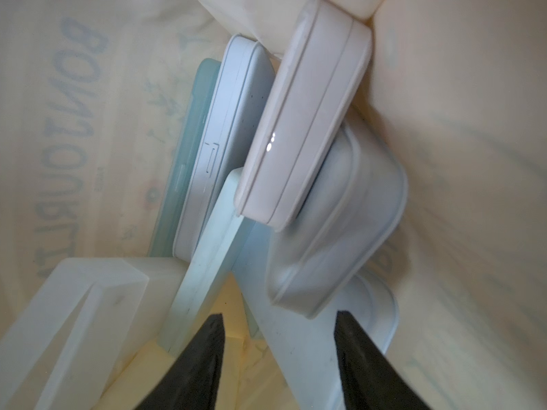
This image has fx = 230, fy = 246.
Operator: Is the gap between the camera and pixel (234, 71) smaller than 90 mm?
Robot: No.
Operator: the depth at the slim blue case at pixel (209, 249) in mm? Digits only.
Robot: 180
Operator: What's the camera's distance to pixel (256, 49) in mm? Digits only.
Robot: 152
